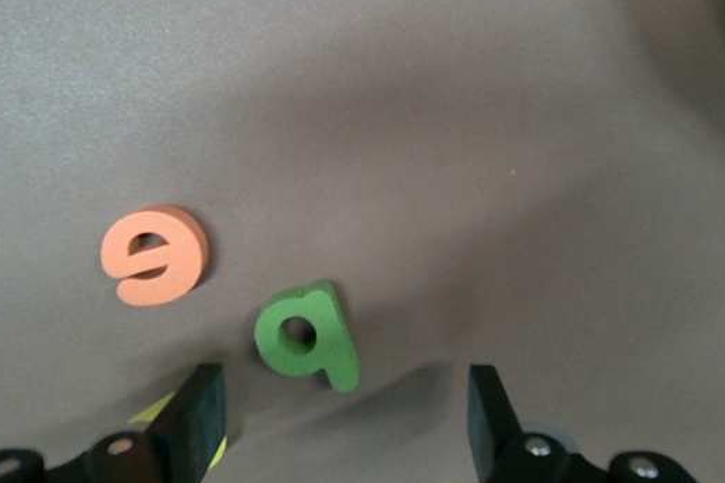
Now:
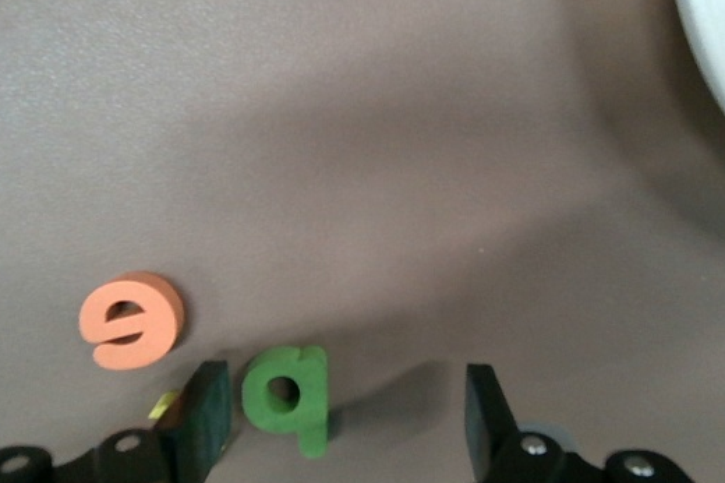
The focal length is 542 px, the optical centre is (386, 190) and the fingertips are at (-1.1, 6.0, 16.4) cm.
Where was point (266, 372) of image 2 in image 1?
[278, 312]
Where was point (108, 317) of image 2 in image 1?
[130, 250]
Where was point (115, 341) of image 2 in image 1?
[138, 275]
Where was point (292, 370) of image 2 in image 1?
[303, 308]
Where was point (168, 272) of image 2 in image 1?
[190, 205]
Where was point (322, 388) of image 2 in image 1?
[337, 319]
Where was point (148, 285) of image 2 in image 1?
[171, 216]
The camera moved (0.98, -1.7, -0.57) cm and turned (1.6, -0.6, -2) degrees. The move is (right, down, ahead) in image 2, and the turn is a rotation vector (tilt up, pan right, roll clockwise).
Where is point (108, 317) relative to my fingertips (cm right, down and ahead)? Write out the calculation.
Same point in image 1: (130, 250)
Lens distortion: small
Corrected for the turn = (130, 250) rotated by (-1.6, 0.6, 2) degrees = (134, 256)
Disparity in y = 256 - 317 = -61 px
Pixels from centre = 256 - 190 = 66 px
Depth = (focal length · move down - pixels from centre · move ahead) / disparity = (542 · (-1.7) - 66 · (-0.57)) / (-61) = (-921.4 - (-37.62)) / (-61) = -883.78 / (-61) = 14.5 cm
Right of the camera = (x - centre x) · depth / focal length = (108 - 386) · 14.5 / 542 = -7.4 cm
Down from the camera = (y - centre y) · depth / focal length = (317 - 190) · 14.5 / 542 = 3.4 cm
From the fingertips = (right, down, depth) - fingertips = (-7.4, 3.4, 14.5) - (-1.1, 6.0, 16.4) = (-6.3, -2.6, -1.9) cm
Would the fingertips close on that exact spot? no
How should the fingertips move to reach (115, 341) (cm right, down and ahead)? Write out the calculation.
Same point in image 1: (138, 275)
Lens distortion: small
Corrected for the turn = (138, 275) rotated by (-1.6, 0.6, 2) degrees = (141, 282)
Disparity in y = 282 - 341 = -59 px
Pixels from centre = 282 - 190 = 92 px
Depth = (focal length · move down - pixels from centre · move ahead) / disparity = (542 · (-1.7) - 92 · (-0.57)) / (-59) = (-921.4 - (-52.44)) / (-59) = -868.96 / (-59) = 14.7 cm
Right of the camera ≈ -7.5 cm
Down from the camera ≈ 4.1 cm
From the fingertips = (right, down, depth) - fingertips = (-7.5, 4.1, 14.7) - (-1.1, 6.0, 16.4) = (-6.4, -1.9, -1.7) cm
Would the fingertips close on that exact spot? no
